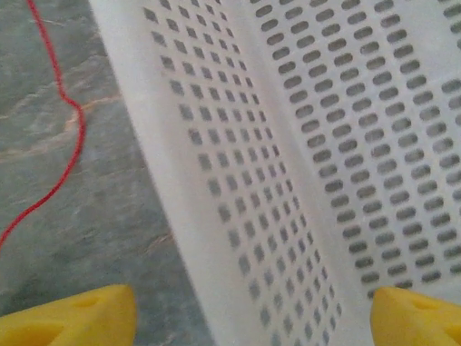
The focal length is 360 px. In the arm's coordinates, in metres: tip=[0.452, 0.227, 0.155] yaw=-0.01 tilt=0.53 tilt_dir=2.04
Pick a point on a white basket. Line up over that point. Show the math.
White basket: at (335, 108)
Going straight down, the gripper lands at: (299, 242)
Gap right in the picture ~ 0.016 m
Gap up in the picture ~ 0.073 m
Picture right, in the arm's axes = (cos(yaw), sin(yaw)) = (cos(-0.01), sin(-0.01)) = (1.000, -0.010)
Picture up, in the arm's axes = (-sin(yaw), cos(yaw)) = (0.010, 1.000)
Move = gap right * picture right + gap up * picture up = 0.016 * (1.000, -0.010) + 0.073 * (0.010, 1.000) = (0.017, 0.073) m
Goal = tip + move = (0.452, 0.227) + (0.017, 0.073) = (0.469, 0.300) m
Length of the move = sqrt(0.017**2 + 0.073**2) = 0.075 m
Already lined up (within 0.02 m)? 0.075 >= 0.02, so no
